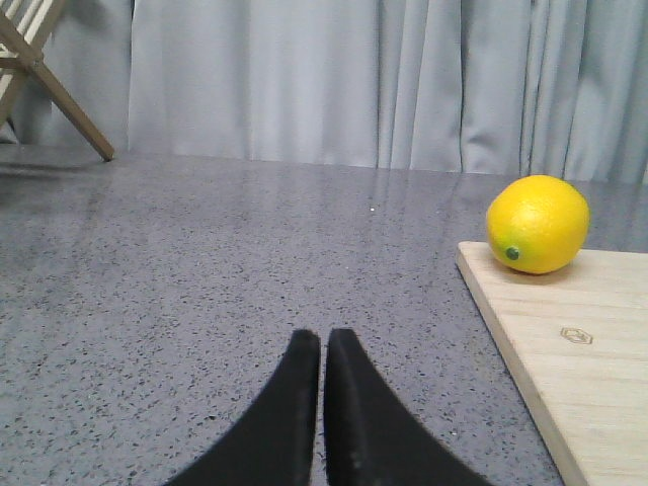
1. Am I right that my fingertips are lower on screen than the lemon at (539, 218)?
Yes
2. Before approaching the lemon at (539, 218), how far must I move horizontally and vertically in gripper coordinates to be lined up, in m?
Right by 0.147 m; down by 0.043 m
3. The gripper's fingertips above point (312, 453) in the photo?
Yes
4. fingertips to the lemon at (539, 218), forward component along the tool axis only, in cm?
Approx. 21.6 cm
